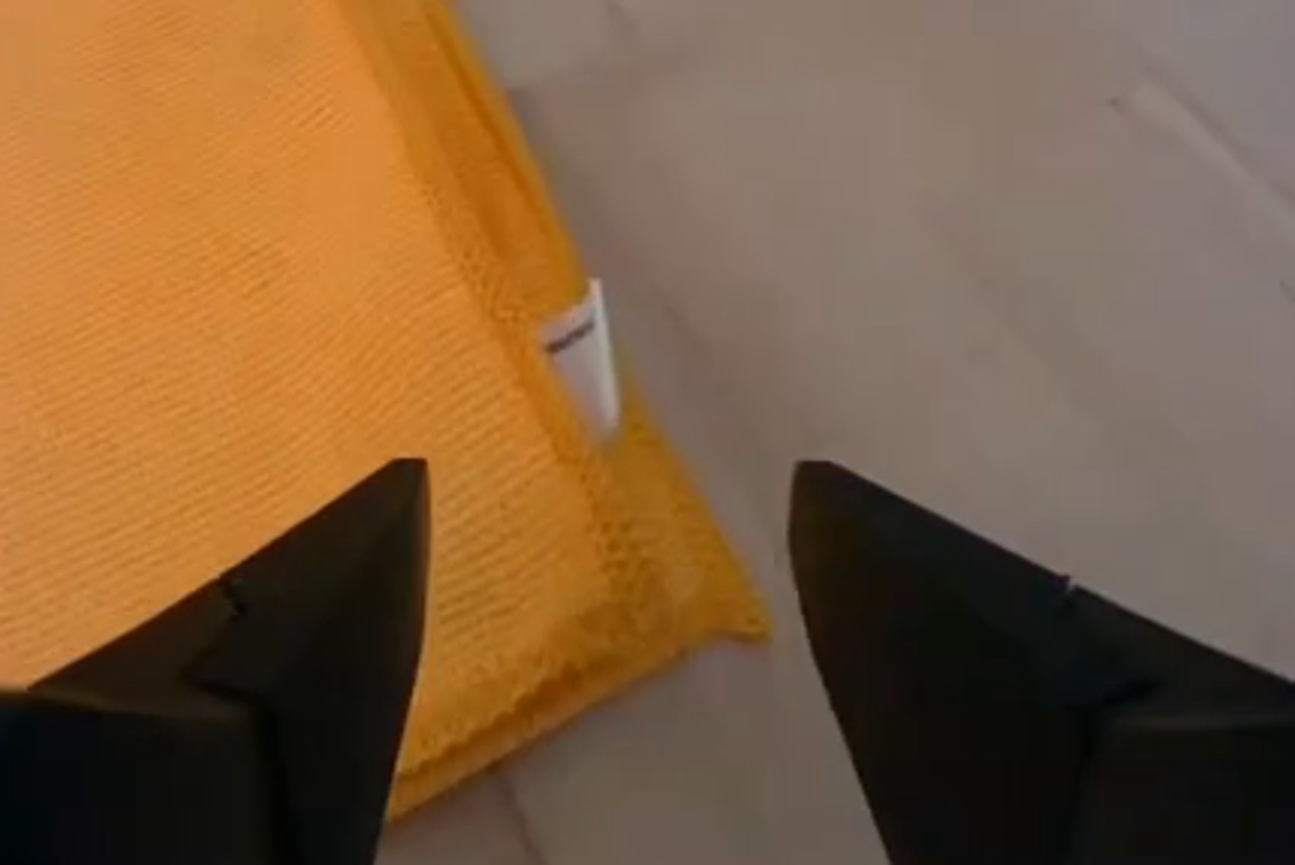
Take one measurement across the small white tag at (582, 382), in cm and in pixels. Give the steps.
True size ≈ 2.0 cm
Opposite edges: (572, 308), (590, 434)
Apparent size = sqrt((590 - 572)^2 + (434 - 308)^2) = 127 px
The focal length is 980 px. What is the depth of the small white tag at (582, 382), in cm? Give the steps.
Depth = focal length * true size / apparent size = 980 * 2.0 / 127 = 15.4 cm
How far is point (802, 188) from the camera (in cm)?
15.6
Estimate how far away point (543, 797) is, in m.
0.125
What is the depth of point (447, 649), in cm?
12.8
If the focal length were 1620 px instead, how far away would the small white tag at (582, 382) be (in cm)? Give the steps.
Depth = focal length * true size / apparent size = 1620 * 2.0 / 127 = 25.5 cm
